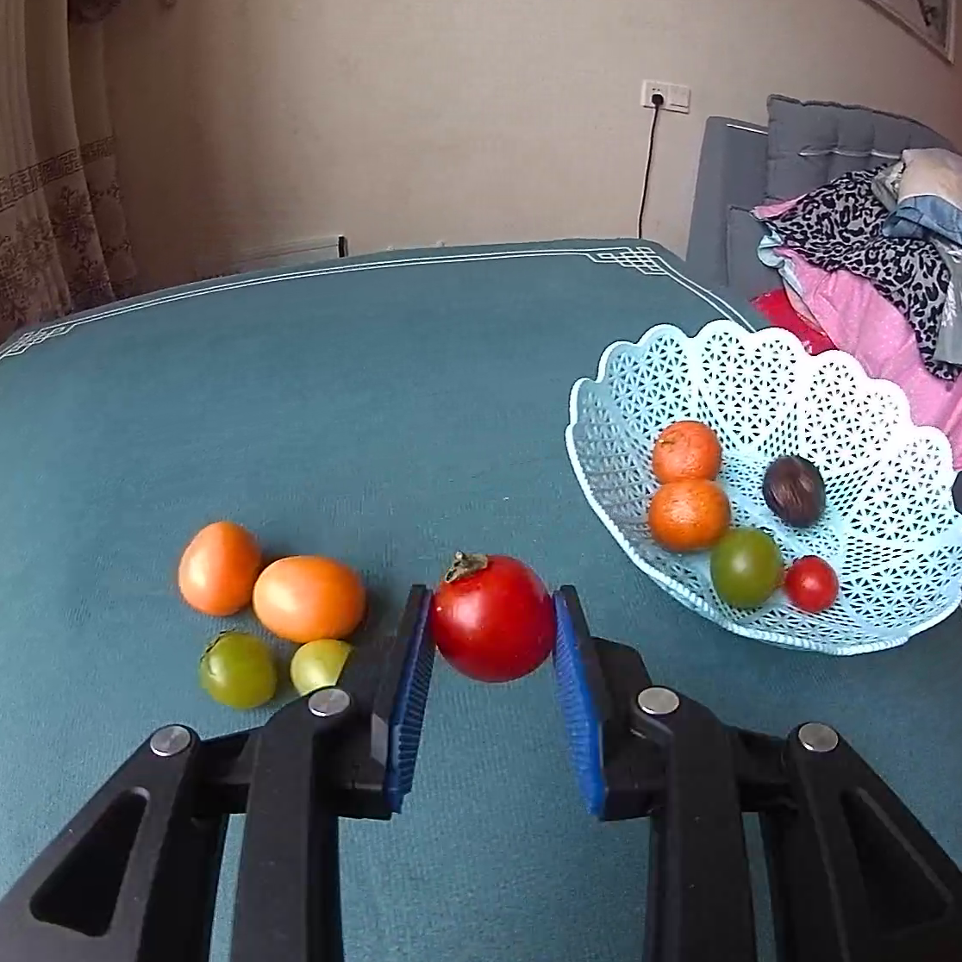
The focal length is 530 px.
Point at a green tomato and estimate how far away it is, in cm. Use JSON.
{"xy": [238, 677], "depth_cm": 17.0}
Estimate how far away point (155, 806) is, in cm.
5.1
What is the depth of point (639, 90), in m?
1.24
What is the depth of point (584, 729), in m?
0.08
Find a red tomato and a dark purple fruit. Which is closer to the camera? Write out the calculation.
Red tomato: pixel (492, 611), depth ≈ 11.1 cm
Dark purple fruit: pixel (794, 490), depth ≈ 23.3 cm
Comparison: 11.1 < 23.3
Closer: red tomato
